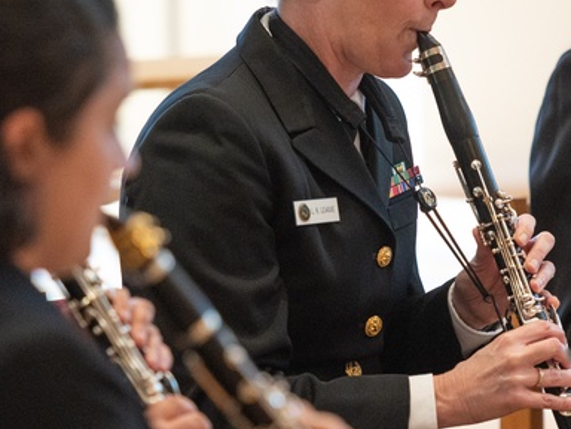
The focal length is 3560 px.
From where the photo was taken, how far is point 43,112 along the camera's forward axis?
8.39 feet

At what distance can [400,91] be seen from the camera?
12572mm

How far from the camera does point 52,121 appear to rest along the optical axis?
8.43 ft

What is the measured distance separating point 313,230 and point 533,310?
0.29 metres

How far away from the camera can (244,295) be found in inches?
160

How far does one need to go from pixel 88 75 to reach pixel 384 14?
1831mm

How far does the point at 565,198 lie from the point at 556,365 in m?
0.96

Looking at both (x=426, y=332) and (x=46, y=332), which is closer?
(x=46, y=332)

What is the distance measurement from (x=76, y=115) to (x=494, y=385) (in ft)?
5.13

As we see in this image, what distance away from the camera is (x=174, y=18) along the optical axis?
12845 millimetres

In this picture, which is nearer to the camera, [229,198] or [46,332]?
[46,332]

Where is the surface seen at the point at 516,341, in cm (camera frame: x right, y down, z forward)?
(27, 15, 411)

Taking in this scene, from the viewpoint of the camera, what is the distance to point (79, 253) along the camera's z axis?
107 inches

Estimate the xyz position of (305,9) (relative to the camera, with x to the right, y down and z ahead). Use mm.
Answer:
(25, -258, 4492)

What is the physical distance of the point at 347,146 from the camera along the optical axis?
4.45m

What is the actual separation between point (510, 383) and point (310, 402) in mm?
243

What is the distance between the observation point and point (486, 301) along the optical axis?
15.0 feet

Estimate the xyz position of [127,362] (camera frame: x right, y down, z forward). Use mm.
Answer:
(-149, 139, 3350)

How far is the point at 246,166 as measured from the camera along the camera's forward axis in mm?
4181

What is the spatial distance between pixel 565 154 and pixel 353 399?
1136 mm
